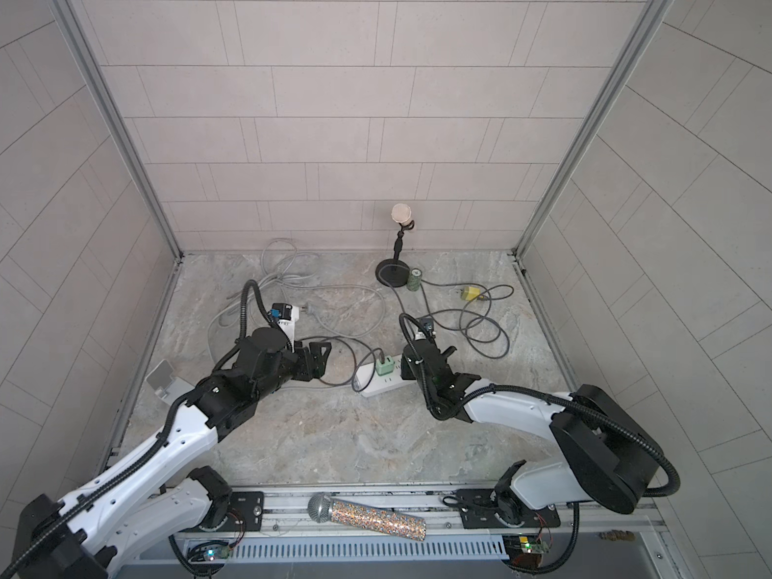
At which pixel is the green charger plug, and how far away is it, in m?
(387, 366), 0.873 m
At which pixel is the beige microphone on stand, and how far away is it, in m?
(392, 272), 1.140 m
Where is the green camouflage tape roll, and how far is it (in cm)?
(414, 278), 107.0 cm
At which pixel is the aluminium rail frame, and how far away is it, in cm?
(416, 523), 69.8 cm
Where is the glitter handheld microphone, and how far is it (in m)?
(322, 508), 0.703 m
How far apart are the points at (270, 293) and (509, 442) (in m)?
0.734
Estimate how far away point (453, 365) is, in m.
0.957
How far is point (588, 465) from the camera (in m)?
0.444
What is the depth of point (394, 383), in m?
0.893
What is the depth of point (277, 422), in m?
0.855
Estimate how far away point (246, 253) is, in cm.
119.6
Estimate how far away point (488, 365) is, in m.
0.949
